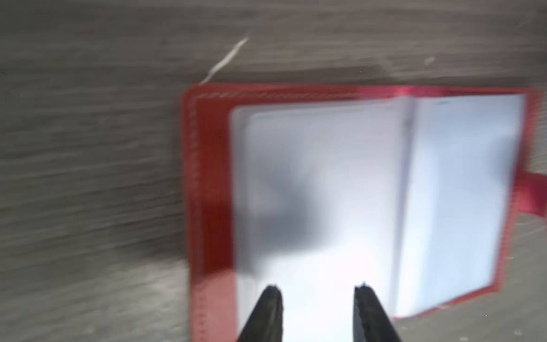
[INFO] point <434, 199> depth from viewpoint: 13 centimeters
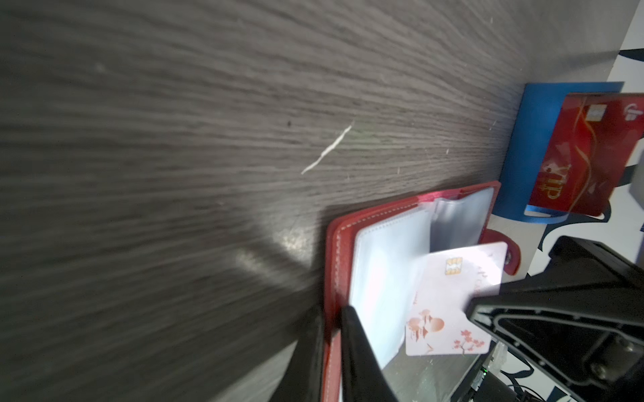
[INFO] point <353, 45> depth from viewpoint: 7 centimeters
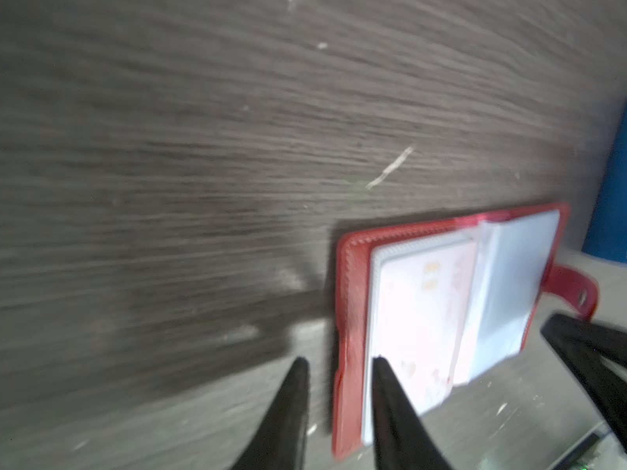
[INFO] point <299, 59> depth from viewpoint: 7 centimeters
